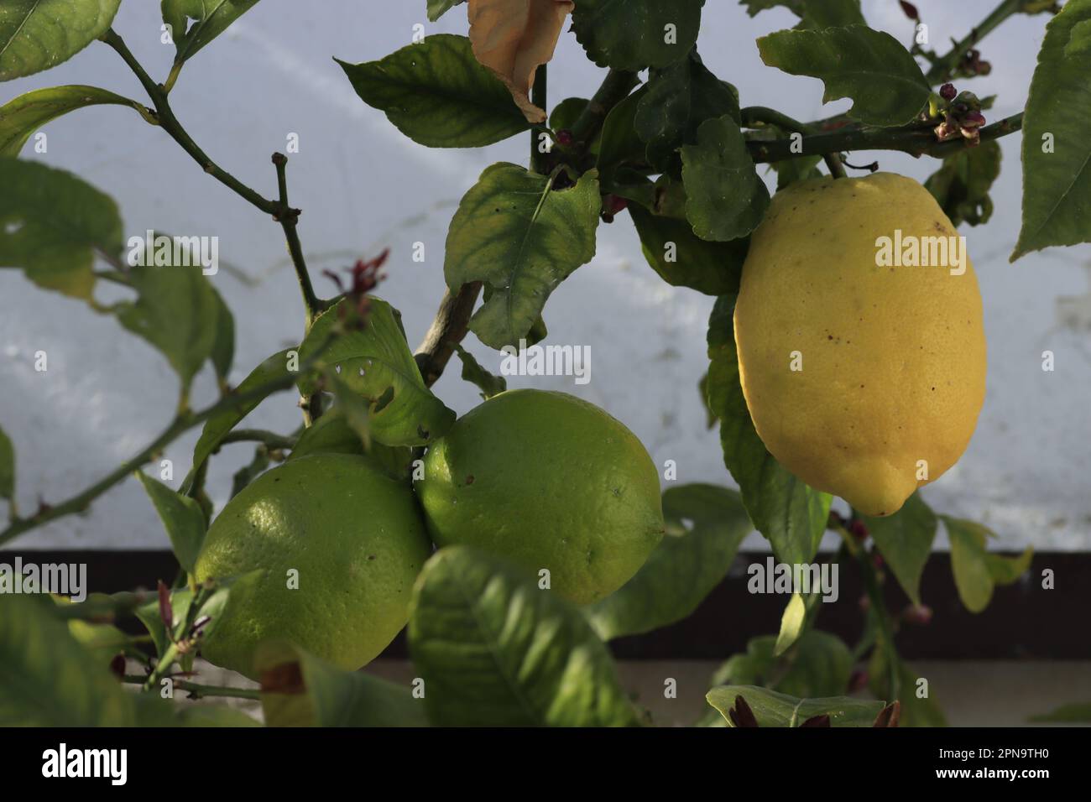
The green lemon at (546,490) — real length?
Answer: 6.8 cm.
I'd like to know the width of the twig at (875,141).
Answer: Just about 0.6 cm.
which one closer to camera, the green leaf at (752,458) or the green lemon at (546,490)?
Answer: The green lemon is closest.
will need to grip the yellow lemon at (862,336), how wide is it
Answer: Approximately 6.6 cm.
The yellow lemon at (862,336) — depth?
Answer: Estimated at 46.1 cm.
